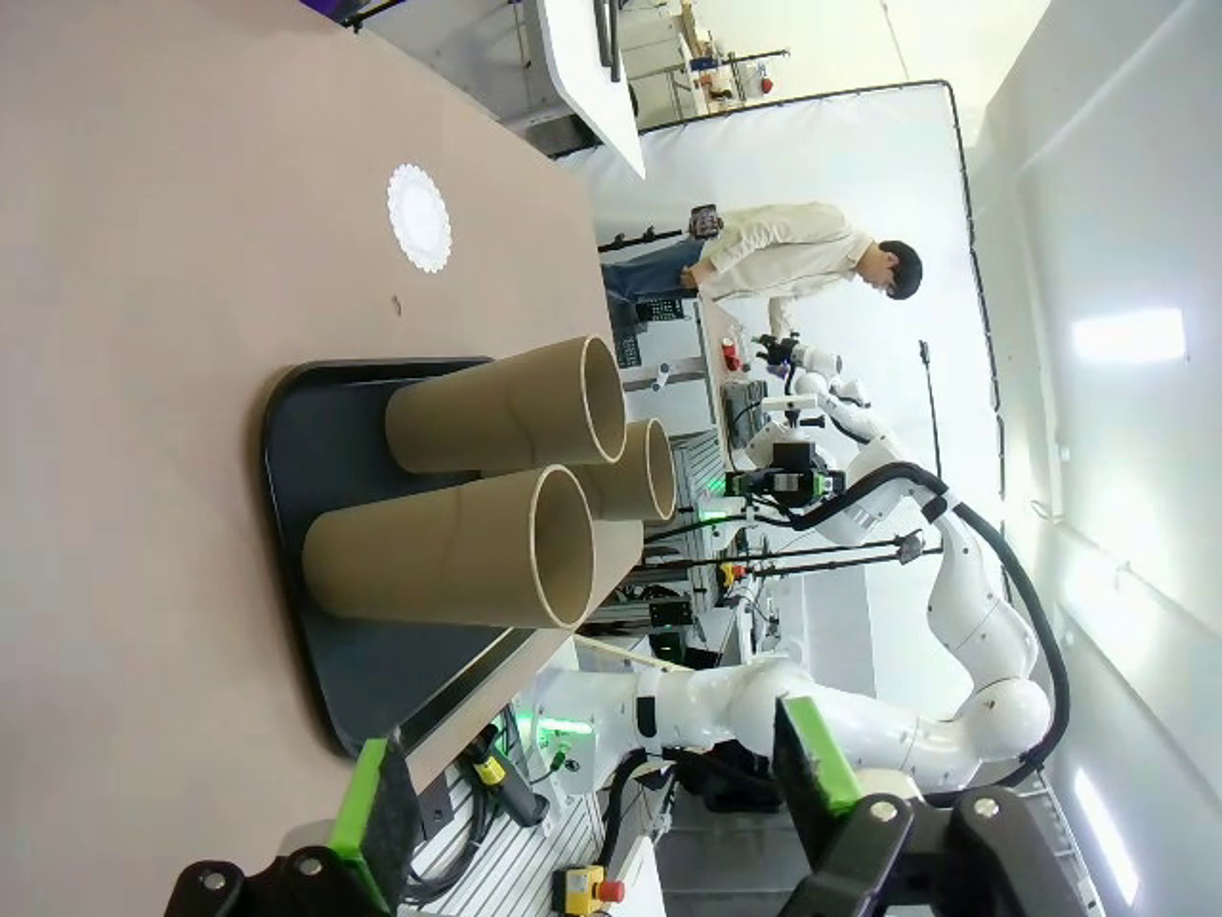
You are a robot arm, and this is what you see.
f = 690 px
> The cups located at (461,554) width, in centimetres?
Maybe 7.1 centimetres.
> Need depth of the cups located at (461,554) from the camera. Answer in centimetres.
The cups located at (461,554) sits about 33.4 centimetres away.
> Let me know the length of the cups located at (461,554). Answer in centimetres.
16.9 centimetres, roughly.
